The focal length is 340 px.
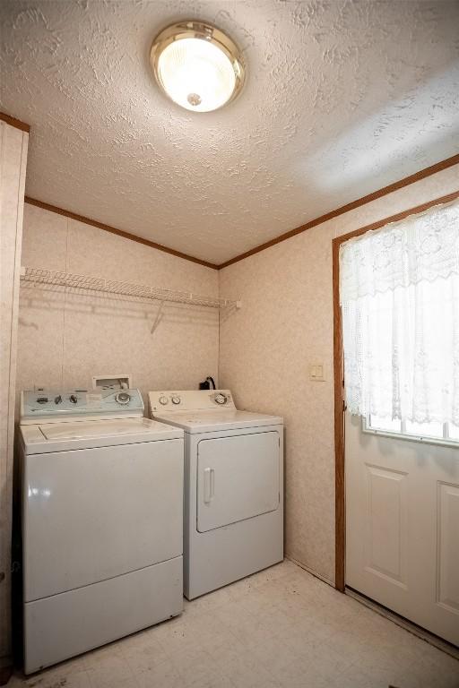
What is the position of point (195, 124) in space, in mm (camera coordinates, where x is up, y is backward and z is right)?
(980, -1509, -150)

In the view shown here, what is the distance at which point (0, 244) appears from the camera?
1583 mm

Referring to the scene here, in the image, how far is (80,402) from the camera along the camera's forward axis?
2.16m

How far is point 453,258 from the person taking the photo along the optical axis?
5.07 ft

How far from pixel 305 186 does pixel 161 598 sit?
7.84 feet

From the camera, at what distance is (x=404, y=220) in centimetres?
174

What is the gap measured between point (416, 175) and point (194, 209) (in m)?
1.32

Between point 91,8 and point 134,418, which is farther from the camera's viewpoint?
point 134,418

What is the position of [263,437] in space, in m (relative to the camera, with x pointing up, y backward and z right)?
(-0.63, -2.28, 0.23)

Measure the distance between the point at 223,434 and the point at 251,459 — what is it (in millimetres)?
280

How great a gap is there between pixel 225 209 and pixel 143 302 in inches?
40.7

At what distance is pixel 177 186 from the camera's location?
6.64ft

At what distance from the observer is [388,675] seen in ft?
4.79

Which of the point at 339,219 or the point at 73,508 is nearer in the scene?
the point at 73,508

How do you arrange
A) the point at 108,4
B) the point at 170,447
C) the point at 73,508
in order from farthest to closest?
the point at 170,447
the point at 73,508
the point at 108,4

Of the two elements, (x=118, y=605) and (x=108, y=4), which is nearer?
(x=108, y=4)

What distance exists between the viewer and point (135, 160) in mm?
1794

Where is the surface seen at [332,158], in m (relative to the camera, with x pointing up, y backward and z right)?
(0.93, -1.70, 0.51)

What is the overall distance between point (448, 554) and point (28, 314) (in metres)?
2.77

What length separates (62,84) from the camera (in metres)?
1.35

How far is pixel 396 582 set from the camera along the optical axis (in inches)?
70.9

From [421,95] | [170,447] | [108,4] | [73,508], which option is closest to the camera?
[108,4]

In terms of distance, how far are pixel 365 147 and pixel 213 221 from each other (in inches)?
44.6
